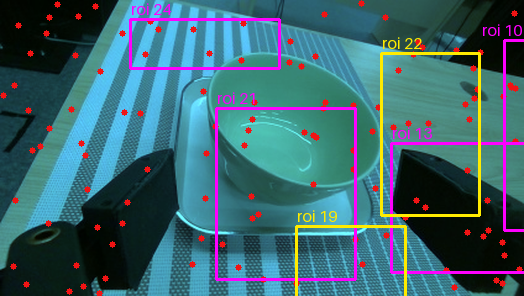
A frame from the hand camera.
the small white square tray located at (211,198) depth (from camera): 0.192 metres.
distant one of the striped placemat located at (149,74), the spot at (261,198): The striped placemat located at (149,74).
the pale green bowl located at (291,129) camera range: 0.242 metres.
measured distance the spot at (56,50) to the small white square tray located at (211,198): 1.330 metres.
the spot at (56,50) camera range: 1.127 metres.
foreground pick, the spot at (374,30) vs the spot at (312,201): The spot at (312,201).
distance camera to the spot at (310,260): 0.185 metres.
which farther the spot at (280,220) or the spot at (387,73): The spot at (387,73).
